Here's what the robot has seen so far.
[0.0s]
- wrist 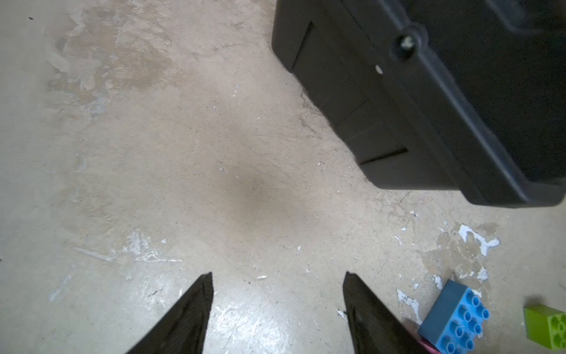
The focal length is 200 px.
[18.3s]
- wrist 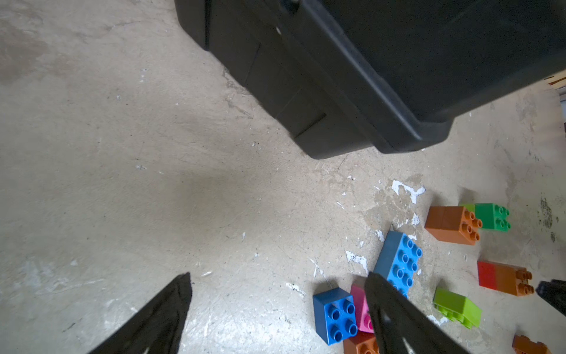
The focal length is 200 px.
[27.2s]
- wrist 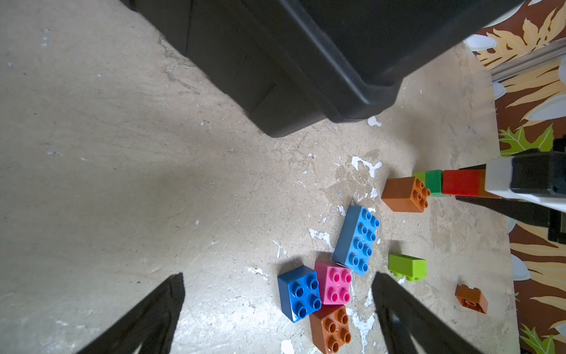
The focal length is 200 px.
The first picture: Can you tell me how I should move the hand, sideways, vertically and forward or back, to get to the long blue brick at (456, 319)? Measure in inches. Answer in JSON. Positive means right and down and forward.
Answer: {"right_in": 6.5, "down_in": 4.3, "forward_in": 1.8}
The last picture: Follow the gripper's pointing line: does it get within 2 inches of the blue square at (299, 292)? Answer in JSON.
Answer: {"value": false}
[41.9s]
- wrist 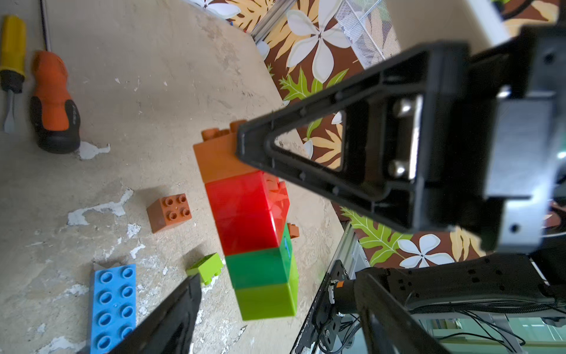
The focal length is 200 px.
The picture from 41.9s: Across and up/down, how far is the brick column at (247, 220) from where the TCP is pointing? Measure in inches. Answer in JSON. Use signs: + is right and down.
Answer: {"right_in": -0.7, "down_in": -0.9}
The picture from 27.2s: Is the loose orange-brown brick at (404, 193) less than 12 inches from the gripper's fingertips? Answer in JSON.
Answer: {"value": true}
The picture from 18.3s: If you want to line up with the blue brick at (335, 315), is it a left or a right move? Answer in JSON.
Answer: {"value": "right"}
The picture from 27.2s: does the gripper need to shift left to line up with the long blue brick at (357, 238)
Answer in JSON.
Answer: {"value": false}
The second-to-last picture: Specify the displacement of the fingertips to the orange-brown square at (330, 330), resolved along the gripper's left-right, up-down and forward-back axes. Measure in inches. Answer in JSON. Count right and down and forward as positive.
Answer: {"right_in": 1.8, "down_in": 4.6, "forward_in": 1.6}
